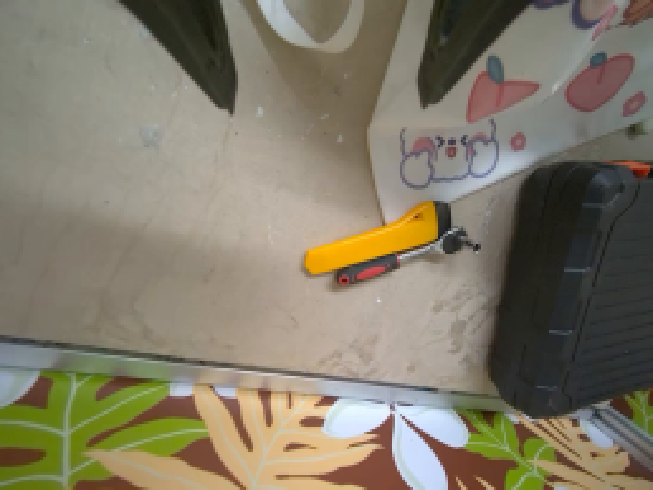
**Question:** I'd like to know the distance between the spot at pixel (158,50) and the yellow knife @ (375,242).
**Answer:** around 8.9 in

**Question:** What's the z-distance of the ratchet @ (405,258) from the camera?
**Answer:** around 11.3 in

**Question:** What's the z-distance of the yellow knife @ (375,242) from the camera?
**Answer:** around 10.7 in

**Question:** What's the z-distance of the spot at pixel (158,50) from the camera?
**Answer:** around 7.9 in

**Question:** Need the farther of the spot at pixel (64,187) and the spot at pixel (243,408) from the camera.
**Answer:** the spot at pixel (243,408)

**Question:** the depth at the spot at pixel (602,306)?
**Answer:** around 11.2 in

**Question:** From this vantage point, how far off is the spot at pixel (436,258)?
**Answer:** around 12.2 in

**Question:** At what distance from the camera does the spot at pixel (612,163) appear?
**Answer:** around 10.3 in

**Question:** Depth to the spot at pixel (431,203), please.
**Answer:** around 10.8 in

